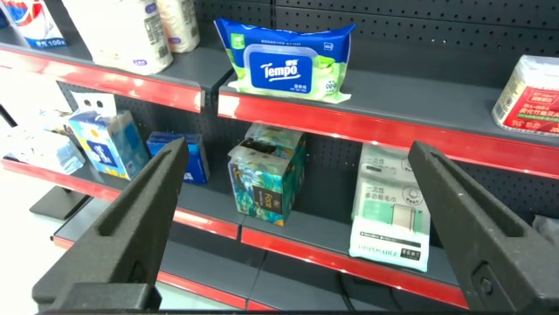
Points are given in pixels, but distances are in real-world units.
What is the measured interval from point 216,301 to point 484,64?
1014 millimetres

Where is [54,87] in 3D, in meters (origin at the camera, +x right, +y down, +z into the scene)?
(-0.933, -0.308, 1.185)

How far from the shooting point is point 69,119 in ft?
2.432

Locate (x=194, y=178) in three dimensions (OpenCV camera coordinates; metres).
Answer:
(-0.242, 0.047, 0.816)

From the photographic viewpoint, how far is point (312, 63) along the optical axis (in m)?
0.400

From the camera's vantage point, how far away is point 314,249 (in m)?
0.687

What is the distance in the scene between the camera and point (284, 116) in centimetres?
45.1

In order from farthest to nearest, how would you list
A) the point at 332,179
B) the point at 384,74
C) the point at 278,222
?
the point at 332,179
the point at 278,222
the point at 384,74

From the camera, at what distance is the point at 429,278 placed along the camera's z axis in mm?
647

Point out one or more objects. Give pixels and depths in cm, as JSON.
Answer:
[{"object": "teal box", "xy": [266, 175], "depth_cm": 62.1}, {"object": "white pack", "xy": [391, 214], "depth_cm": 67.7}]

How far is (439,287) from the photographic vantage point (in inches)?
25.37

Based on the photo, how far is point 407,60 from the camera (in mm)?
555

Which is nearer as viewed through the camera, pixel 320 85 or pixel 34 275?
pixel 320 85

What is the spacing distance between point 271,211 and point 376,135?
0.360m

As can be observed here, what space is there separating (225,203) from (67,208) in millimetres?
968

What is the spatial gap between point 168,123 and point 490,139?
2.891ft

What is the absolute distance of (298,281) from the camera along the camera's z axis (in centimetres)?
97.3

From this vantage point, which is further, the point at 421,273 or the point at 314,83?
the point at 421,273
